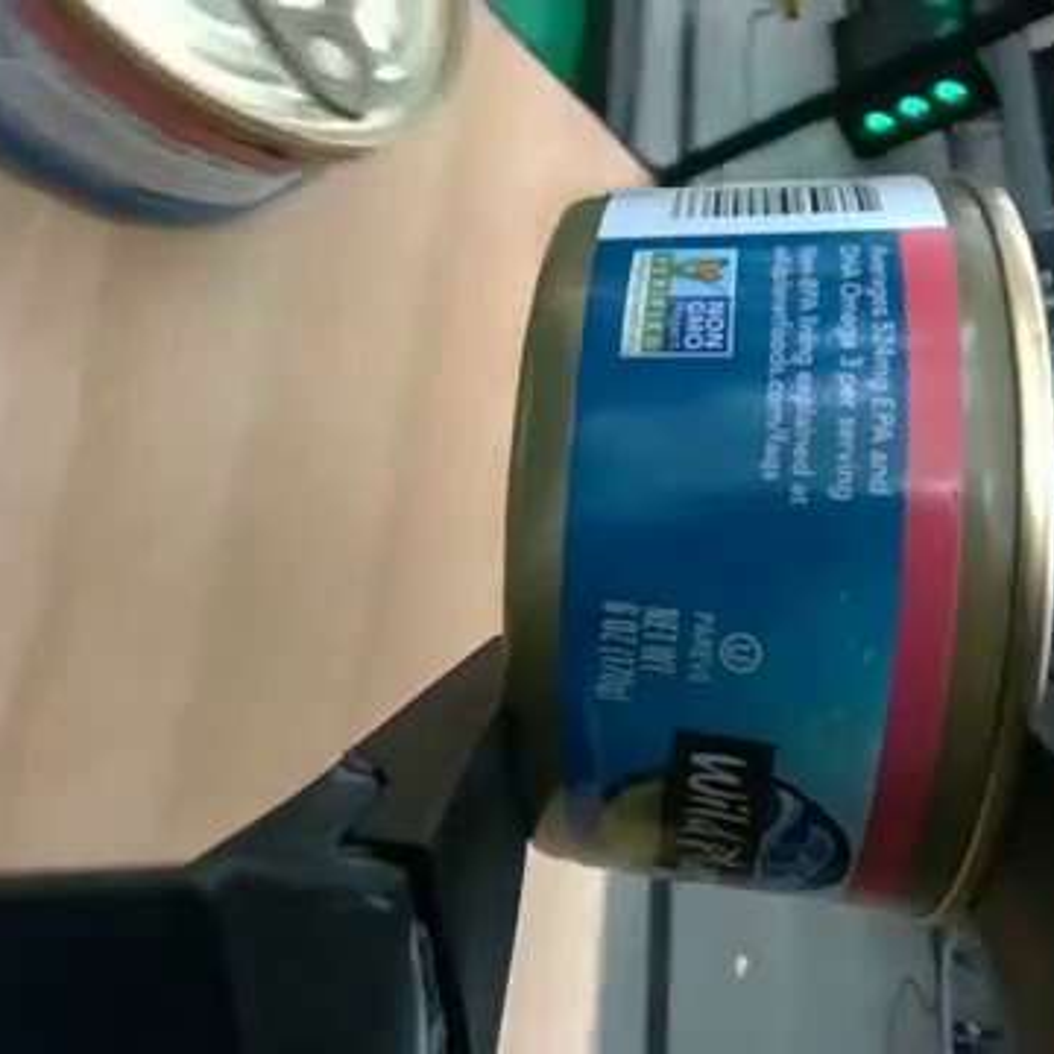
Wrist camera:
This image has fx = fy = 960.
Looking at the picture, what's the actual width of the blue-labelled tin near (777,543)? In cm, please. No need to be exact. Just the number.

5

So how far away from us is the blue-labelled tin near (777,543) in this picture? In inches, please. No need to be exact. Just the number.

3

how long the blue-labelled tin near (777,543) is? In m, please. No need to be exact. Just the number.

0.07

